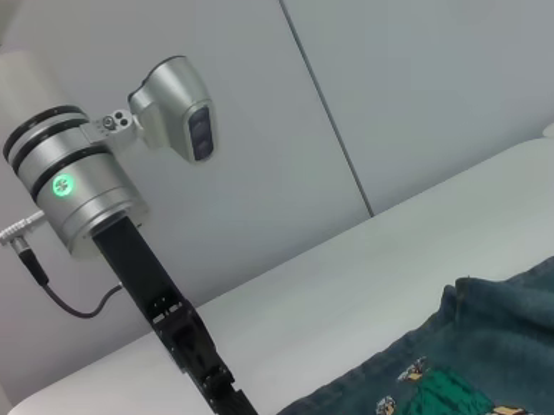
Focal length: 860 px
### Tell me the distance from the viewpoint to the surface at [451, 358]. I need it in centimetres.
52.9 centimetres.

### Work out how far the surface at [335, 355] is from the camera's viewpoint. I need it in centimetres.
61.4 centimetres.

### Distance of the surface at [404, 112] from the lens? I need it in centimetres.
89.4 centimetres.

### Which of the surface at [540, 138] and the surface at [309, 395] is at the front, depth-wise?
The surface at [309, 395].

